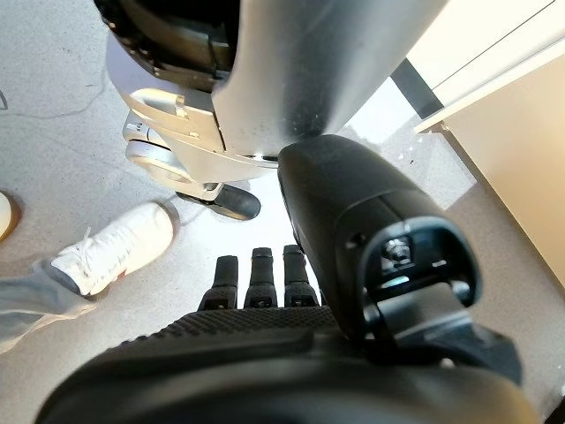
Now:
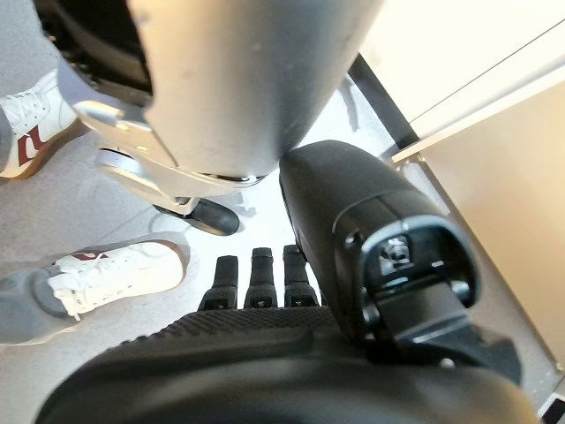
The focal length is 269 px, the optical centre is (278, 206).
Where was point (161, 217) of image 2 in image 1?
[183, 204]
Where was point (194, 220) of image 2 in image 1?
[217, 205]
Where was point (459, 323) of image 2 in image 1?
on the gripper
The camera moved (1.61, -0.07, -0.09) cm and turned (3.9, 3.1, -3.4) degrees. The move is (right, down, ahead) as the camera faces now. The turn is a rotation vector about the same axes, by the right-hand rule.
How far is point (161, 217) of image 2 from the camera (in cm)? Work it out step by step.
In image 1: (183, 204)
Lens distortion: small
Without the rotation = (183, 204) rotated by (-3.9, -3.1, 3.4) degrees = (166, 216)
Shift in x = 166 - 161 = 5 px, too small to triangulate
Depth by eye ≈ 64.6 cm
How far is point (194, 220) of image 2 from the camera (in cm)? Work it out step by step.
In image 1: (217, 205)
Lens distortion: small
Without the rotation = (217, 205) rotated by (-3.9, -3.1, 3.4) degrees = (201, 219)
Shift in x = 201 - 194 = 7 px, too small to triangulate
Depth by eye ≈ 60.4 cm
